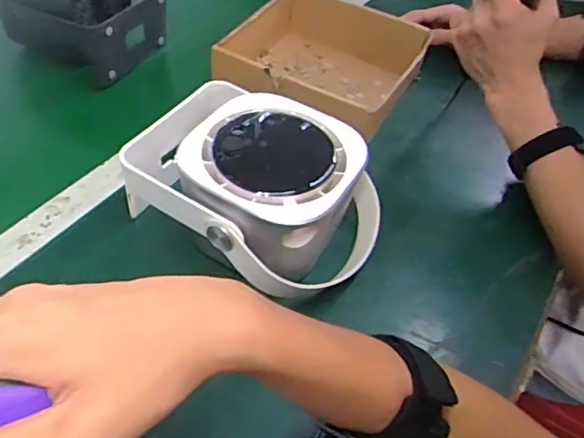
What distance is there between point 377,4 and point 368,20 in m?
0.18

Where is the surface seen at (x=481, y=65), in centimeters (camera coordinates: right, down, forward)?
(19.0, -15.5, 56.7)

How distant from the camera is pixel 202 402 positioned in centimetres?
39.0

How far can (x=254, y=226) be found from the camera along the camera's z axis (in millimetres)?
442

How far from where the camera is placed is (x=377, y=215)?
527 mm

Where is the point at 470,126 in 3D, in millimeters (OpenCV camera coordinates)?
(197, -104, 629)

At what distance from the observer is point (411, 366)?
31.7 centimetres

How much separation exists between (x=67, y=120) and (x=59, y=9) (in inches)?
6.07

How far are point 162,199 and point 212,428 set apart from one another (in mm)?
188

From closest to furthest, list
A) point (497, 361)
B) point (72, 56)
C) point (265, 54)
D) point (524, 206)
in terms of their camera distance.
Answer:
point (497, 361) → point (524, 206) → point (72, 56) → point (265, 54)

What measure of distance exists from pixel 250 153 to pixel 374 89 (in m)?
0.30

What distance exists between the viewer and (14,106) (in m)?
0.71

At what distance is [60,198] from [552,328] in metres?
0.57

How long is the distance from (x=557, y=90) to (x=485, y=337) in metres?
0.41

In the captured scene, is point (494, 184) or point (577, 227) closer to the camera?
point (577, 227)

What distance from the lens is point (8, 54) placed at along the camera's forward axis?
0.75 m

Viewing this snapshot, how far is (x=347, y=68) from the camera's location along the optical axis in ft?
2.42

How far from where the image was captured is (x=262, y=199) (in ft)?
1.43

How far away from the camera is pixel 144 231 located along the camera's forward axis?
0.52 metres

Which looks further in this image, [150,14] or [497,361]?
[150,14]

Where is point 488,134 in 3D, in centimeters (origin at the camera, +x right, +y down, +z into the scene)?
(21.0, -9.2, 61.1)

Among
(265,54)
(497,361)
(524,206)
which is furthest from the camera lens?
(265,54)

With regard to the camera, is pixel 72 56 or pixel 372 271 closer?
pixel 372 271
